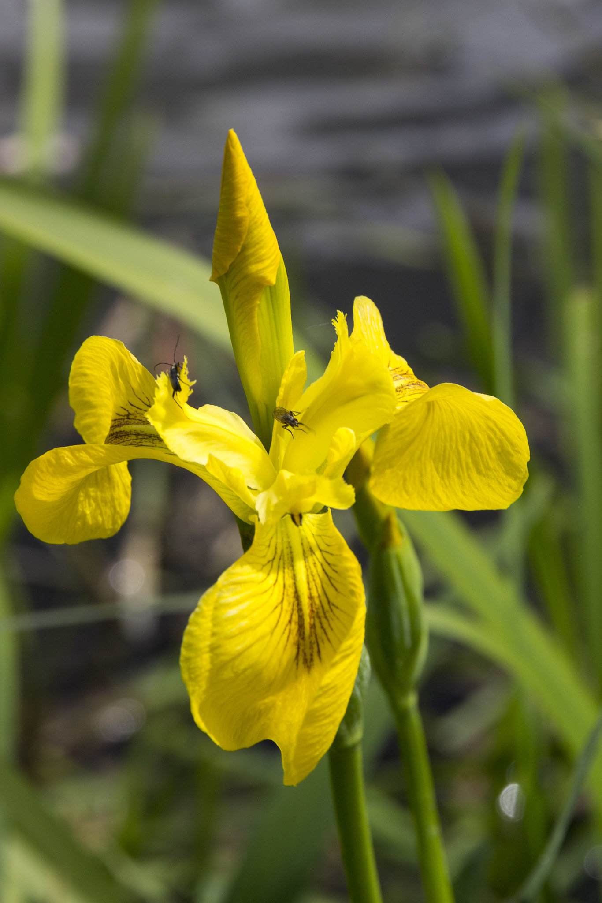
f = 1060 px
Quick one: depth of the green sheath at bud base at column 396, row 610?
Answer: Roughly 22 centimetres
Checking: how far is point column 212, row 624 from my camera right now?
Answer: Roughly 18 centimetres
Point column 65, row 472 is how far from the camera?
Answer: Roughly 21 centimetres
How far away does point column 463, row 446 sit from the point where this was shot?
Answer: Roughly 20 centimetres
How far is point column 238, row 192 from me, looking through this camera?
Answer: Roughly 19 centimetres
